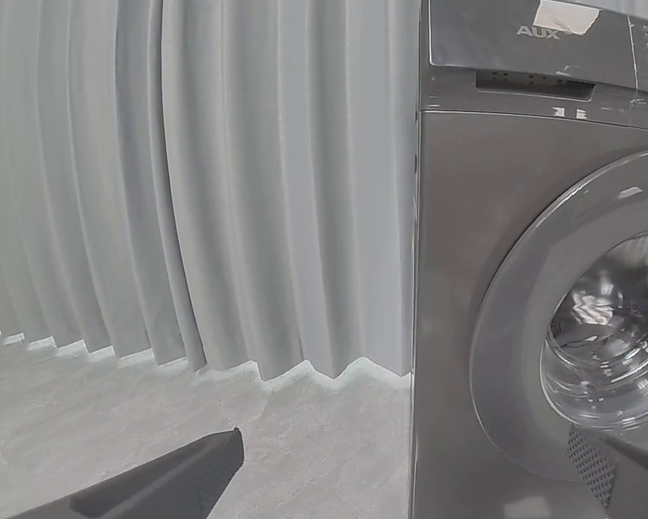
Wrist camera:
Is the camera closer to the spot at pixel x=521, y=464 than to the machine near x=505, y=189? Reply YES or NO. NO
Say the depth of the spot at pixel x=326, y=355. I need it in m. 1.016 m
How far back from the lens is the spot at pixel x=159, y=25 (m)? 0.773 m
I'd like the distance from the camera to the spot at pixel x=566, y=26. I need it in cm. 23.3 cm
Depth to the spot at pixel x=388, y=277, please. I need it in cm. 90.6 cm
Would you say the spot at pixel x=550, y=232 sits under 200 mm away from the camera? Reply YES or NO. NO
